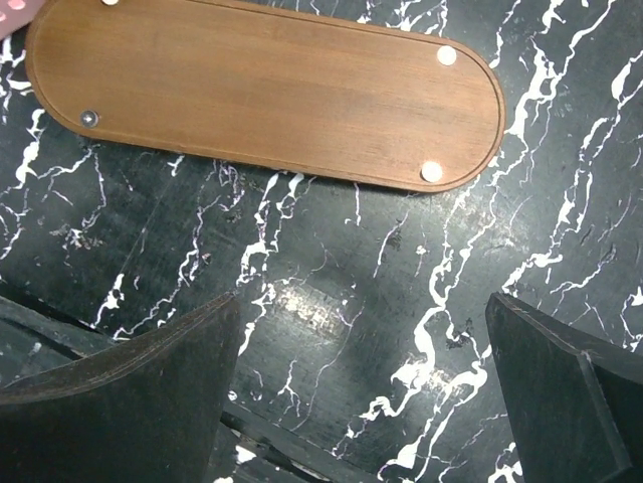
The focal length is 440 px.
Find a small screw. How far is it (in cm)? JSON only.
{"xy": [89, 116], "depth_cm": 27.5}
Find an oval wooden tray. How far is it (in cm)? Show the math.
Position in the image: (235, 81)
Edge pixels: (27, 46), (502, 126)
Size in the image = sqrt((502 - 27)^2 + (126 - 46)^2) = 482 px
True size: about 30.8 cm
Distance from the camera = focal length * true size / size in the image = 440 * 30.8 / 482 = 28.1 cm
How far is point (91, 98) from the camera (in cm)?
27.6
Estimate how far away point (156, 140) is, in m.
0.278
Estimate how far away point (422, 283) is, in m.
0.315
